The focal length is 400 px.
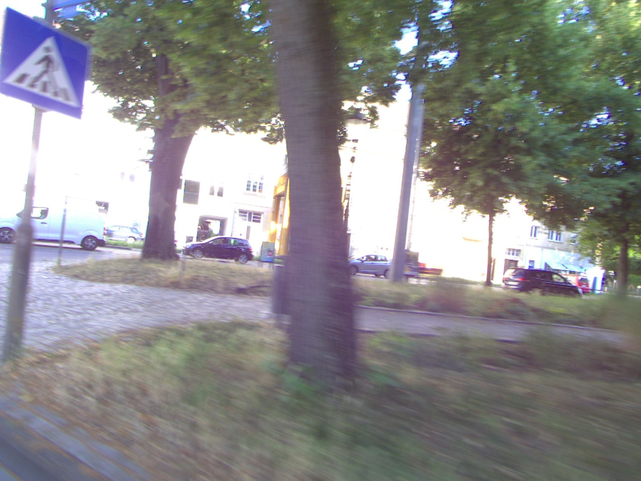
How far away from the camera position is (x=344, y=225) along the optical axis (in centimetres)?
305

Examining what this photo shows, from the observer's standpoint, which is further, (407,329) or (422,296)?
(422,296)

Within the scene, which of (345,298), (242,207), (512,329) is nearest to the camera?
(345,298)

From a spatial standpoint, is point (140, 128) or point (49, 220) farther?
point (49, 220)

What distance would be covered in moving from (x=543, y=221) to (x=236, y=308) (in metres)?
13.3

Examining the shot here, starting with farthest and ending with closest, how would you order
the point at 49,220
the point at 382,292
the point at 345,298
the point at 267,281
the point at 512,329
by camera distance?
1. the point at 49,220
2. the point at 382,292
3. the point at 267,281
4. the point at 512,329
5. the point at 345,298

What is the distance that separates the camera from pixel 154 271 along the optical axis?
9003 mm

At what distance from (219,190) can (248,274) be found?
35824mm

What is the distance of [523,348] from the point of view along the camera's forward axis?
16.2 feet

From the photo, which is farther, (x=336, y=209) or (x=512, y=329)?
(x=512, y=329)

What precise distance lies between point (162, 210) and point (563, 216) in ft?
42.3

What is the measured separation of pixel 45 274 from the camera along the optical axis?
829 cm

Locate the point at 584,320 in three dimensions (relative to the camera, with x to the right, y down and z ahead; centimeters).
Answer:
(575, 169, 877)

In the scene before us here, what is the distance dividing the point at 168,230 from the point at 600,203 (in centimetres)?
1259

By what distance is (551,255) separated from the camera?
167ft

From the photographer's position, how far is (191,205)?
27.3ft

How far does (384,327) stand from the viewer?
5.66 meters

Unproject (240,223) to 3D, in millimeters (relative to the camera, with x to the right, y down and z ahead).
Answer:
(-7798, -1579, 38487)

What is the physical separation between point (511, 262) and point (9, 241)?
162 ft

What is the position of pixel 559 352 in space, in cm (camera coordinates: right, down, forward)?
(270, 122, 451)

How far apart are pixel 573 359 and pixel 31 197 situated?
130 ft

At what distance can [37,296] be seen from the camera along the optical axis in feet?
20.3

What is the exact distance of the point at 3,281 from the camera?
23.6 ft
